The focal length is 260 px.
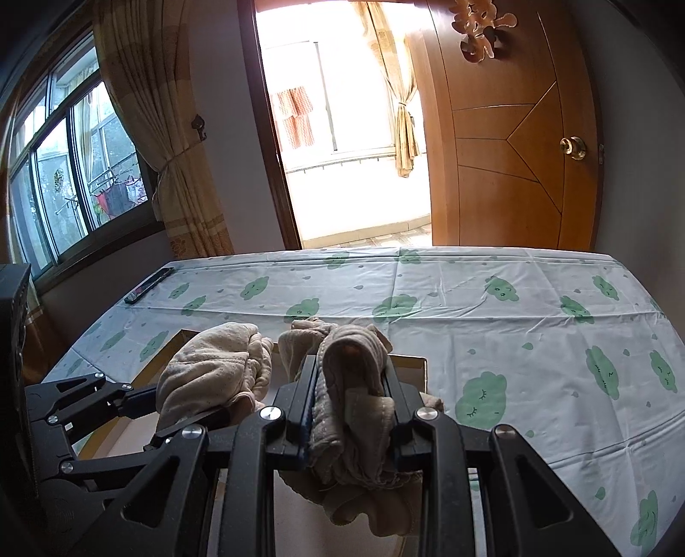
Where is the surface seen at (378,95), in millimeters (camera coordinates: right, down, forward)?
(285, -1793, 1863)

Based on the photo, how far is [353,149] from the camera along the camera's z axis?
2.11 meters

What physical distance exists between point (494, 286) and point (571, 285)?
0.13m

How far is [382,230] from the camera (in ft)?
8.25

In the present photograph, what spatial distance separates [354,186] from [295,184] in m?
0.54

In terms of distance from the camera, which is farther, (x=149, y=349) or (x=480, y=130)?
(x=480, y=130)

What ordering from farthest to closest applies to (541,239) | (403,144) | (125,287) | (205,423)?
(403,144), (125,287), (541,239), (205,423)

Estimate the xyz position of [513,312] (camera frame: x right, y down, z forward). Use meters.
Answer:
(0.190, 0.020, 0.257)

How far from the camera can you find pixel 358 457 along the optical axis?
78mm

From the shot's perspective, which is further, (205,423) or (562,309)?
(562,309)

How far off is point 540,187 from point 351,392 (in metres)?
0.79

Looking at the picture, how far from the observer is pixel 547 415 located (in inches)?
5.80

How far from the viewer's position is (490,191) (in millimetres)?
772

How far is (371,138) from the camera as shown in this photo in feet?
6.82

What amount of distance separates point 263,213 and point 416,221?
188.1 cm

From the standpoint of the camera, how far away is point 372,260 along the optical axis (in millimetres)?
424

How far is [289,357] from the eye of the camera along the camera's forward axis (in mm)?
150
